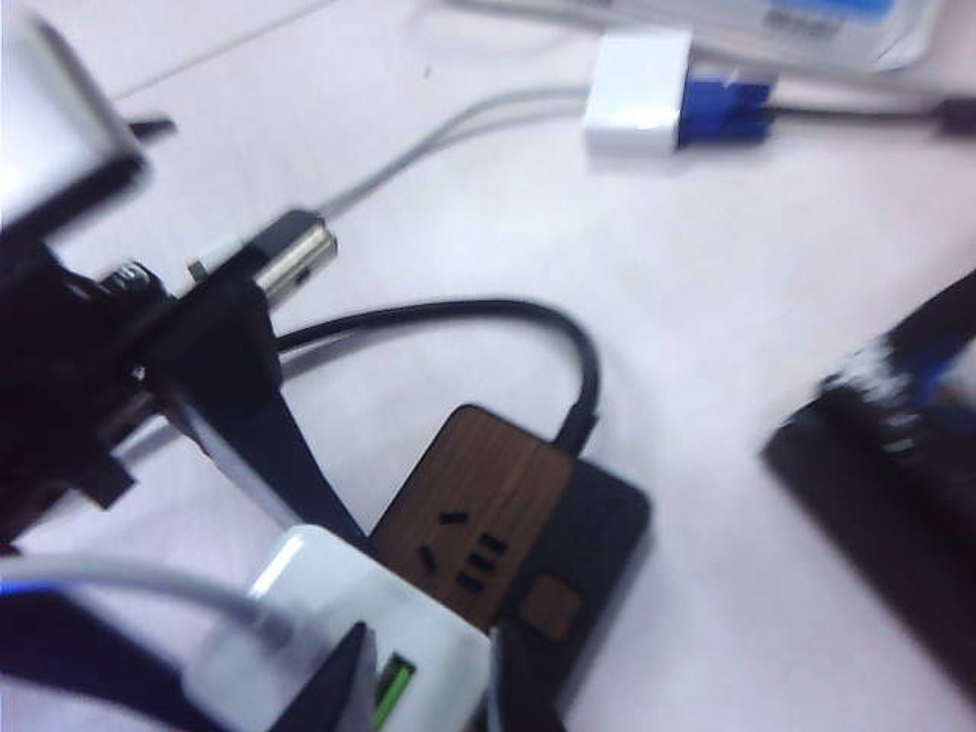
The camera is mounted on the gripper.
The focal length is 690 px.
Compared with the jaws, is the white adapter seen at (635, 99) on the left or the right? Answer in a sentence. Answer: The white adapter seen at (635, 99) lies to the gripper's right.
Depth reading at the white adapter seen at (635, 99)? Answer in a sentence. Answer: From the viewpoint of this photo, the white adapter seen at (635, 99) is 301 millimetres away.
How far vertically does the white adapter seen at (635, 99) sit from the gripper's forward line, in the gripper's own frame? Answer in a sentence. Answer: Relative to where the jaws point in the wrist view, the white adapter seen at (635, 99) is 22 millimetres up.
